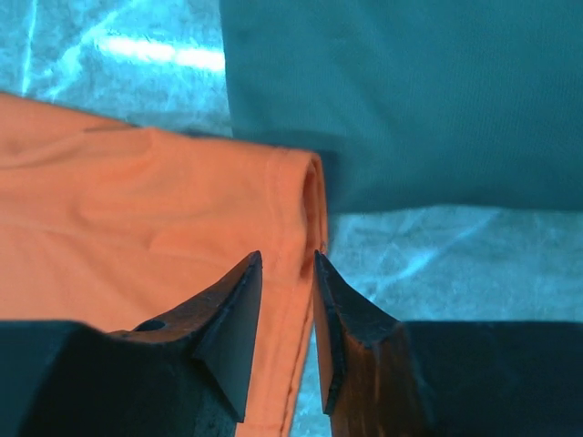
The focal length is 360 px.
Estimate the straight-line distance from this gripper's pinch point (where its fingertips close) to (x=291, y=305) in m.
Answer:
0.072

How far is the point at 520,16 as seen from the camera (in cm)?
12.9

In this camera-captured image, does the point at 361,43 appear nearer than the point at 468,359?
No

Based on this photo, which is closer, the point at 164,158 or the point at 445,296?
the point at 164,158

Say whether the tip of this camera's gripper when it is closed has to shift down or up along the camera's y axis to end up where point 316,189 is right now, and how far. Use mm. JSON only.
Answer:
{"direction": "up", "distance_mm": 31}

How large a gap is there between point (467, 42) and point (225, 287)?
12.5 centimetres

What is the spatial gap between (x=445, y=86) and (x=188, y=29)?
12.9 cm

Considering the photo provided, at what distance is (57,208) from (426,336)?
0.848 feet

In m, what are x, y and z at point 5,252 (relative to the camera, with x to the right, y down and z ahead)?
(-0.206, 0.025, 0.249)

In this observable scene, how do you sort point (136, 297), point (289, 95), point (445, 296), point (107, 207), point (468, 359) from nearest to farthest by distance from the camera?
1. point (468, 359)
2. point (289, 95)
3. point (445, 296)
4. point (107, 207)
5. point (136, 297)

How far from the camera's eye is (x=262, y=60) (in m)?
0.163

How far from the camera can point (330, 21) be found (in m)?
0.146

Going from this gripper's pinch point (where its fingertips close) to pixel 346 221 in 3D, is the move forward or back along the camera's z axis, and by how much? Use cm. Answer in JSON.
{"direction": "forward", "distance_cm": 4.7}

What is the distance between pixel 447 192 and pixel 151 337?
13.9 cm

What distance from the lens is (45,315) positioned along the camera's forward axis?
0.855ft

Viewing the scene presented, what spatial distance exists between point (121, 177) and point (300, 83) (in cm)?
11.4

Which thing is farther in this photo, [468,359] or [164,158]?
[164,158]

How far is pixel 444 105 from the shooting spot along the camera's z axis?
142 millimetres

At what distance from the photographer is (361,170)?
16.7 cm

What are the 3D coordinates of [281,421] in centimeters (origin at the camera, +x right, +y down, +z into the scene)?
(-1.2, 14.3, 24.7)

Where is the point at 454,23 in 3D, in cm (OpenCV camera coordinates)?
(5.9, -7.3, 13.4)

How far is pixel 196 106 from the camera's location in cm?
19.2

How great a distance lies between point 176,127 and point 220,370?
15.6 centimetres

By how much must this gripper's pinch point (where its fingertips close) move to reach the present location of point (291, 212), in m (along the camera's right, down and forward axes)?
(0.002, -0.020, 0.019)

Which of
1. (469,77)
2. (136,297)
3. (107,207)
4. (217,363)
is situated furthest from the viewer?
(136,297)

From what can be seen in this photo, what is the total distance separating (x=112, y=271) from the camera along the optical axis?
237 mm

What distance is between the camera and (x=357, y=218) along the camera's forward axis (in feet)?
0.638
